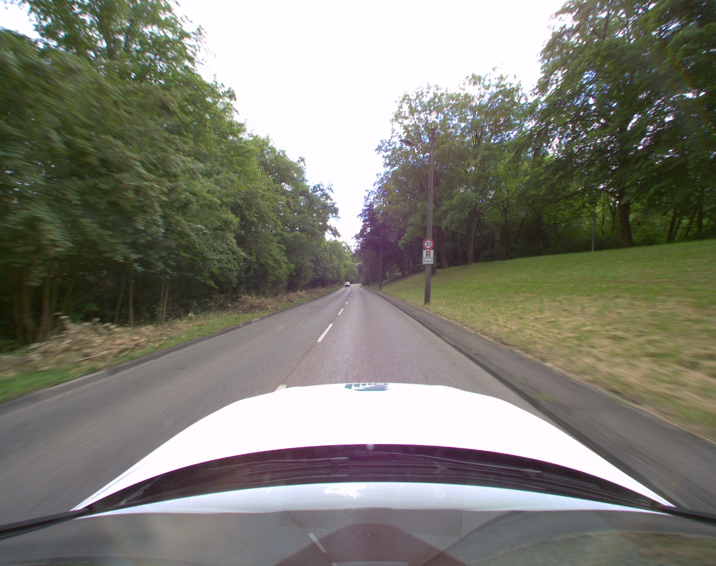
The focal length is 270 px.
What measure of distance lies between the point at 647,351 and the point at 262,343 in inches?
299

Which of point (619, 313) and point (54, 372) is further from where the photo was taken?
point (619, 313)

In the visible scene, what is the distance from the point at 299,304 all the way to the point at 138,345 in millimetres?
13367

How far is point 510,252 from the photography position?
117ft

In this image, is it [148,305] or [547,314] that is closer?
[547,314]

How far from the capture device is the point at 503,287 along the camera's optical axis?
44.1 ft

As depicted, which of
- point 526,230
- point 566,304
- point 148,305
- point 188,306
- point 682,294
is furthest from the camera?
point 526,230

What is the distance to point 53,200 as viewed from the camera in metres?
5.78

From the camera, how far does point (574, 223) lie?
2925cm

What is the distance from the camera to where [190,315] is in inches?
515

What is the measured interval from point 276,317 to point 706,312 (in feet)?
42.7

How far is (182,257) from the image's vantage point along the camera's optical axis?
33.1 feet

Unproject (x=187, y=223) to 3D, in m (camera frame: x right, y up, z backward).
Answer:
(-5.51, 1.80, -8.40)

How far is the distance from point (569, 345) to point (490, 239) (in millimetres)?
52691

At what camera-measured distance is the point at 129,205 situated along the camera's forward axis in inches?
262

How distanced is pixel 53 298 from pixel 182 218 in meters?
4.95

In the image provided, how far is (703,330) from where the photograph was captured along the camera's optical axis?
444 centimetres

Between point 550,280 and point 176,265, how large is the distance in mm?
16310

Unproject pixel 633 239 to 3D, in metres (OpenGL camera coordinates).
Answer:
(20.74, 3.14, -20.52)

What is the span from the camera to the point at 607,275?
945 centimetres

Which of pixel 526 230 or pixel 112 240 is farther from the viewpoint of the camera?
pixel 526 230

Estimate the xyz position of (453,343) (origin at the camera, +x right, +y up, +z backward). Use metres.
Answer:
(2.10, -1.42, -6.25)

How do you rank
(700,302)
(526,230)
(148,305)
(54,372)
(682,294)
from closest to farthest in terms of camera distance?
1. (54,372)
2. (700,302)
3. (682,294)
4. (148,305)
5. (526,230)
